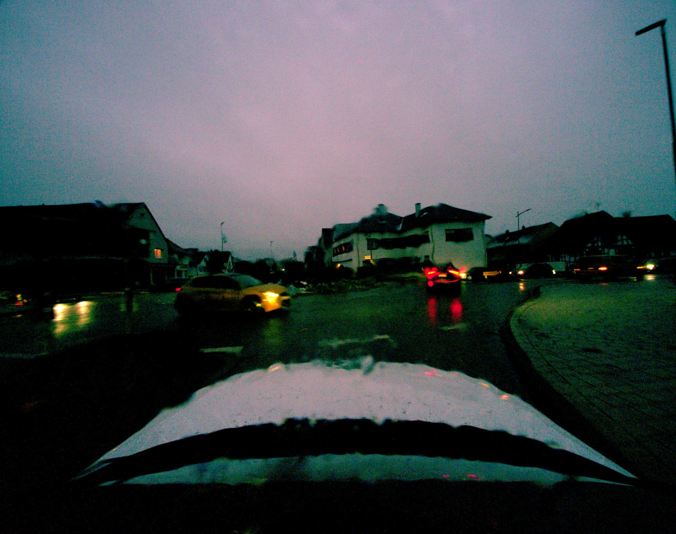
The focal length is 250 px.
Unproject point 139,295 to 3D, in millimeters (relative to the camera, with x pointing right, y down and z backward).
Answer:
(-2985, 439, -3723)

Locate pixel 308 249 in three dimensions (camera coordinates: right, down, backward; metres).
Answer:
(-8.61, -4.01, -63.77)

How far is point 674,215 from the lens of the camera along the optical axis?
7536 millimetres

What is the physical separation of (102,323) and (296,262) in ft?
40.1

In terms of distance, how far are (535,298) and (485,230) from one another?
92.4 ft

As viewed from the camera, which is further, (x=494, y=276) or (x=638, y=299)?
(x=494, y=276)

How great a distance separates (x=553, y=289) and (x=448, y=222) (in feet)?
77.1

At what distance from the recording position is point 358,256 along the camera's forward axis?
3849 cm

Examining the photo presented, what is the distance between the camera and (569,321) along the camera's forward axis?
215 inches

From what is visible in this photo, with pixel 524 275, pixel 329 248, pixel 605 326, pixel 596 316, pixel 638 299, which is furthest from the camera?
pixel 329 248

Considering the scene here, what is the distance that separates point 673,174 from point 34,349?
56.3ft

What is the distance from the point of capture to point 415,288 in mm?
15658

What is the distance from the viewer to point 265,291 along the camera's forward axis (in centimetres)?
853

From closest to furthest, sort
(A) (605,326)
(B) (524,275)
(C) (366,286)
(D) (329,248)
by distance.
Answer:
(A) (605,326)
(C) (366,286)
(B) (524,275)
(D) (329,248)

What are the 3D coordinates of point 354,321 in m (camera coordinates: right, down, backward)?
(0.32, 1.55, -7.14)

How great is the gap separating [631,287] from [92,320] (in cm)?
1993

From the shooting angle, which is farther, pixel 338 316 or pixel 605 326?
pixel 338 316

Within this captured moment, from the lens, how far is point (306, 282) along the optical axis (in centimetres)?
1723

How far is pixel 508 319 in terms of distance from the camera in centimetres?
611

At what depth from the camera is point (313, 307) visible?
32.0ft

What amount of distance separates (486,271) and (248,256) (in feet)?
64.2

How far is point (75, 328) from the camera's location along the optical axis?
25.3ft

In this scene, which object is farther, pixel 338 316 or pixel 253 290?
pixel 253 290
